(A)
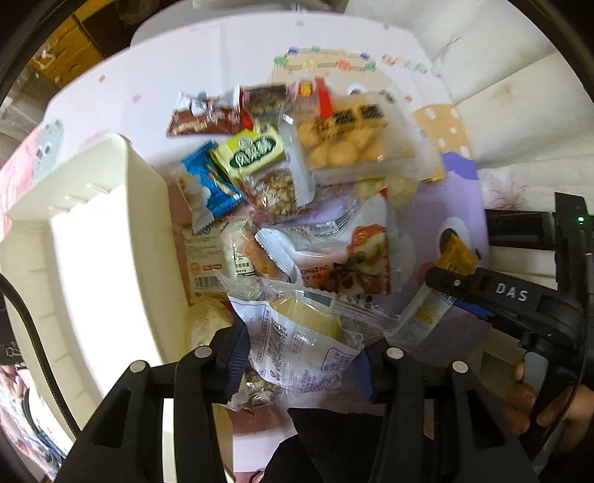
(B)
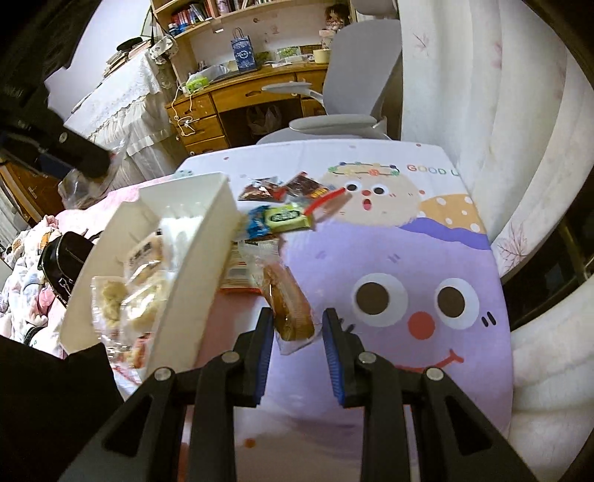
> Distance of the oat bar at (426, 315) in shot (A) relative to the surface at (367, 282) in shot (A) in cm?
7.6 centimetres
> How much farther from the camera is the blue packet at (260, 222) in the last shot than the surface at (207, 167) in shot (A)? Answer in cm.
13.4 centimetres
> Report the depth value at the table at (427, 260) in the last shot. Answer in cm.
26.3 centimetres
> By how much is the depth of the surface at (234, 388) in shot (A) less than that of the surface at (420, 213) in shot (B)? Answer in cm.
23.5 centimetres
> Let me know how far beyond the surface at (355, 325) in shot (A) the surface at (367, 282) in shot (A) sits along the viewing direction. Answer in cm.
8.4 centimetres
